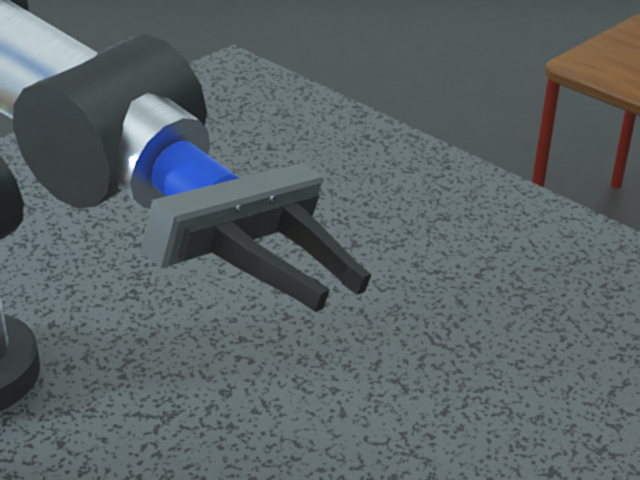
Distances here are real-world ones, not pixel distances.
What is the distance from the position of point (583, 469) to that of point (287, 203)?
1.394ft

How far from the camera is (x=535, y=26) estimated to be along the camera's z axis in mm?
3636

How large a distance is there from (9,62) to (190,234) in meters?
0.215

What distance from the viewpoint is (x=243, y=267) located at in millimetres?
750

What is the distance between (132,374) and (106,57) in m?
0.397

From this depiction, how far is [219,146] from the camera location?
4.943ft

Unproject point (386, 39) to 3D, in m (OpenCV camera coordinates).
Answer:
(0.208, -0.626, 3.531)

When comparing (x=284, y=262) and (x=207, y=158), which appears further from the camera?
(x=207, y=158)

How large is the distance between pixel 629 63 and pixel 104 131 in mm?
1795

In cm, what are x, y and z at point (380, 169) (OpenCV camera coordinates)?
(7.9, -9.1, 146.7)

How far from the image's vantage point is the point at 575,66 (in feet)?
7.739

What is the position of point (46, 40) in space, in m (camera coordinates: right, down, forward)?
(-0.204, -0.149, 0.842)

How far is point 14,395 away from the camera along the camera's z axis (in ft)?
3.556

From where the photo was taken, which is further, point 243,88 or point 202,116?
point 243,88

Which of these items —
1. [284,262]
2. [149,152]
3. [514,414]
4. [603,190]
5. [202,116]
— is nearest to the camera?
[284,262]

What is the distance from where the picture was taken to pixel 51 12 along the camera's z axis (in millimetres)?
3644

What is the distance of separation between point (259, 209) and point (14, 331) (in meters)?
0.445

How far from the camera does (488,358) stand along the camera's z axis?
1.164 m

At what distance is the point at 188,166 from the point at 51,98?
11.0 cm

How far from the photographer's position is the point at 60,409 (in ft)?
3.573

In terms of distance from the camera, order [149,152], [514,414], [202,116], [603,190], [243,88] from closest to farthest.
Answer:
[149,152], [202,116], [514,414], [243,88], [603,190]

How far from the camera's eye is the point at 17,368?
3.555ft

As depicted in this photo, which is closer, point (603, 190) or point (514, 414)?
point (514, 414)
